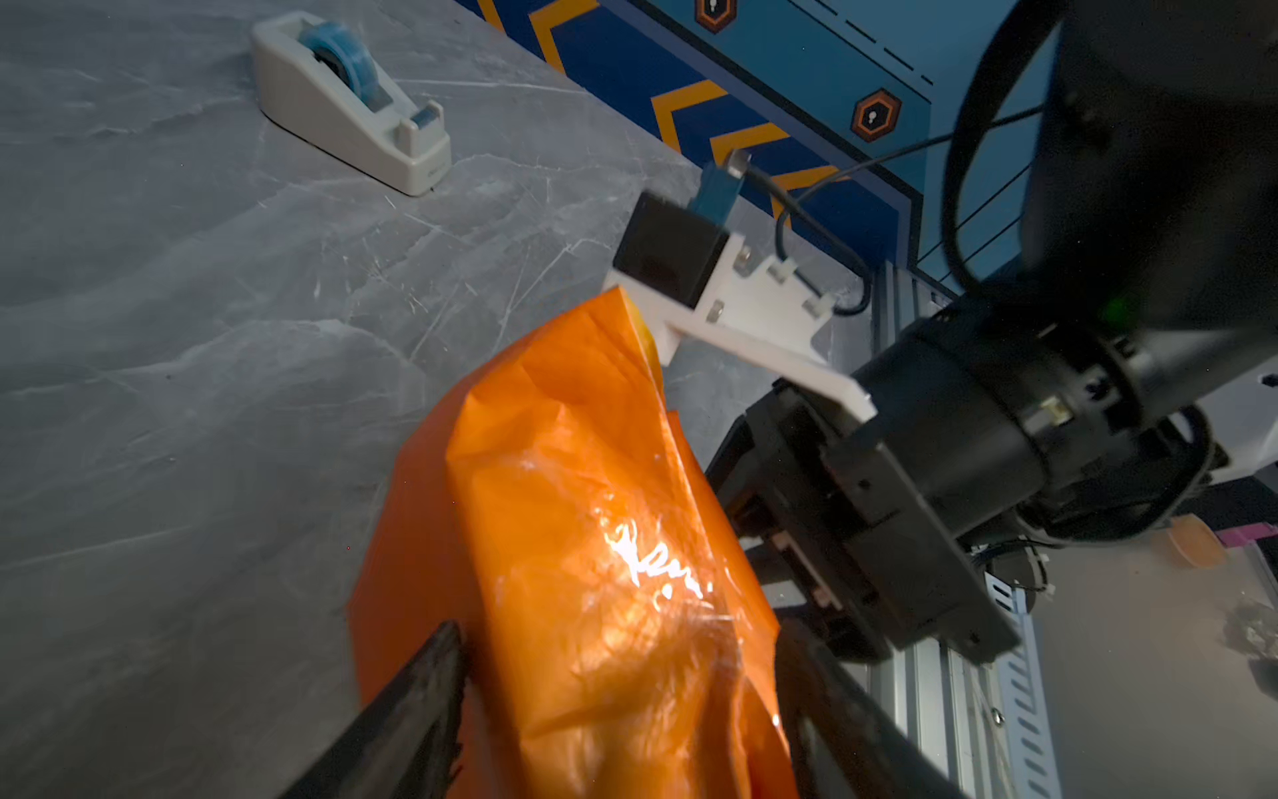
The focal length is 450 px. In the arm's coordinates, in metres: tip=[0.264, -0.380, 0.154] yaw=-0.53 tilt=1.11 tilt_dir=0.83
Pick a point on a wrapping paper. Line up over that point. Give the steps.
Wrapping paper: at (588, 552)
Spot straight below the gripper: (626, 644)
Gap right in the picture ≈ -0.012 m
Gap up in the picture ≈ 0.014 m
Picture right, in the arm's axes = (cos(yaw), sin(yaw)) = (cos(-0.53), sin(-0.53)) = (0.863, -0.506)
Picture up, in the arm's axes = (-sin(yaw), cos(yaw)) = (0.506, 0.863)
Move = gap right × picture right + gap up × picture up = -0.012 × (0.863, -0.506) + 0.014 × (0.506, 0.863) = (-0.003, 0.018) m
Goal = tip + move = (0.264, -0.380) + (-0.003, 0.018) = (0.261, -0.362) m
Length of the move = √((-0.003)² + 0.018²) = 0.018 m
Already lined up (within 0.02 m)? 0.018 < 0.02, so yes
